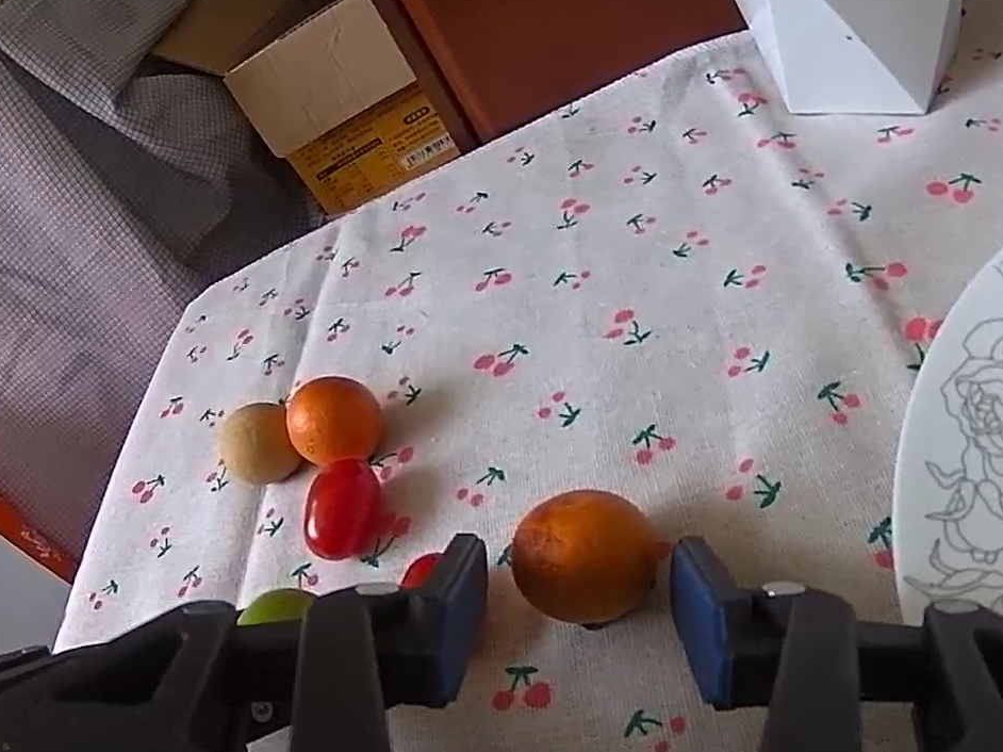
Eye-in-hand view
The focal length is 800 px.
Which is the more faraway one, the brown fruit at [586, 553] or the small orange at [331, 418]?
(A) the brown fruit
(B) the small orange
(B) the small orange
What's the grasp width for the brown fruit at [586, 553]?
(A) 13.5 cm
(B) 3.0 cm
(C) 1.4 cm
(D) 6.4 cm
(B) 3.0 cm
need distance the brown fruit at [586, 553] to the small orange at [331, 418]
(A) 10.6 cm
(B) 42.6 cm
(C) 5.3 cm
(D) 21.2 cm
(A) 10.6 cm
